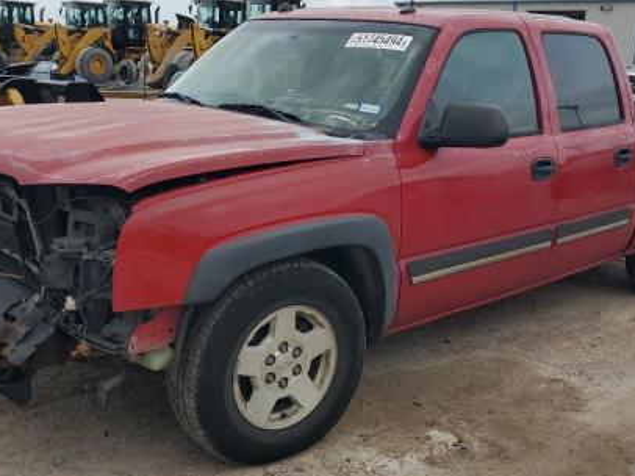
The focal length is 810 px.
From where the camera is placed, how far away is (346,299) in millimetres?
3322

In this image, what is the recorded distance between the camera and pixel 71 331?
292 centimetres

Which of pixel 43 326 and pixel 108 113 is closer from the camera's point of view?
pixel 43 326

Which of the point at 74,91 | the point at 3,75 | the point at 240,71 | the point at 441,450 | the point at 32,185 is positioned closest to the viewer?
the point at 32,185

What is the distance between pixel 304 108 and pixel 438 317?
4.03ft

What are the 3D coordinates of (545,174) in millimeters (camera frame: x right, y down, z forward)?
(1194, -332, 4211)

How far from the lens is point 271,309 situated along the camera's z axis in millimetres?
3090

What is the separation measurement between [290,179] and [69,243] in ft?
2.80

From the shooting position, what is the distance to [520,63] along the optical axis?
4250mm

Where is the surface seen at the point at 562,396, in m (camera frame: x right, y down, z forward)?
(1.26, 0.81, 4.12)

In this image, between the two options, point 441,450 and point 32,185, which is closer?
point 32,185

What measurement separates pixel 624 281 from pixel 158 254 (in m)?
4.49

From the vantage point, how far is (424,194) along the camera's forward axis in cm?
360

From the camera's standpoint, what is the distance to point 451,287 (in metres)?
3.92

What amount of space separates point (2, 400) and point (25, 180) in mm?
1486

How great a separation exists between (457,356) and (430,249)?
3.50ft

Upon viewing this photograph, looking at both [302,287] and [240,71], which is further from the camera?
[240,71]

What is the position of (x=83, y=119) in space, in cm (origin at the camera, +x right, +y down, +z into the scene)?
(-101, -51, 349)

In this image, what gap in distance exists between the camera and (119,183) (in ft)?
8.76

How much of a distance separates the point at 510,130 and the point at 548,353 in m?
1.39

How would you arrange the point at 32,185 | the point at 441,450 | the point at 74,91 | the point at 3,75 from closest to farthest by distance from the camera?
the point at 32,185, the point at 441,450, the point at 74,91, the point at 3,75

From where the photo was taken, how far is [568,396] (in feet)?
13.5

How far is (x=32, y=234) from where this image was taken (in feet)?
10.3
